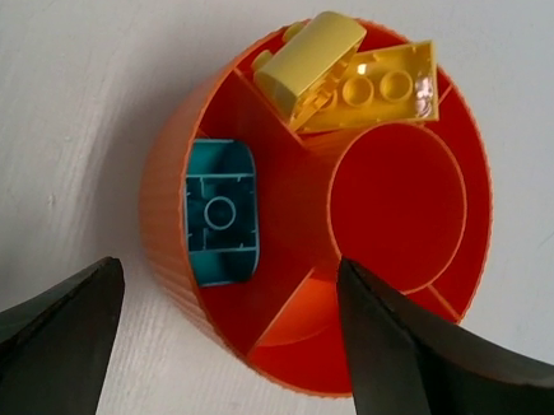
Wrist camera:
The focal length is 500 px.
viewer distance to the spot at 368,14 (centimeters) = 32
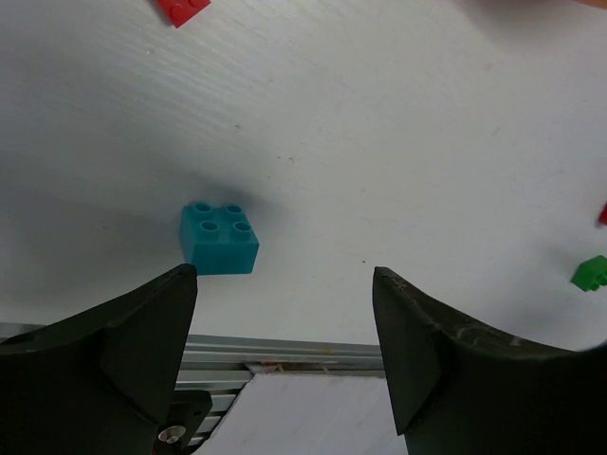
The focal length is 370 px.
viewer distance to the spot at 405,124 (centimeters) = 21
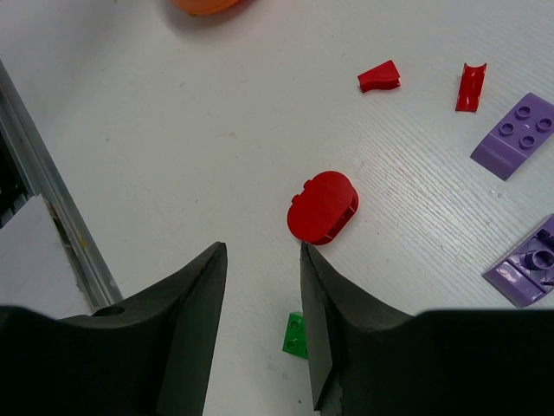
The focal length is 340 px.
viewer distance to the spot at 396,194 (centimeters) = 28
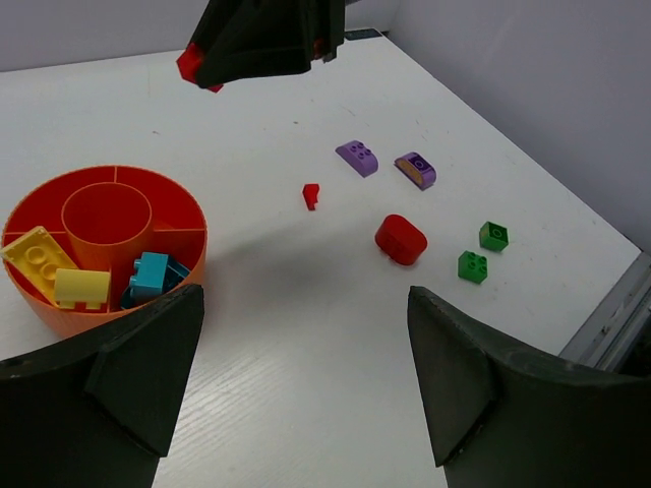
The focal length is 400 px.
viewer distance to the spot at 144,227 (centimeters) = 33
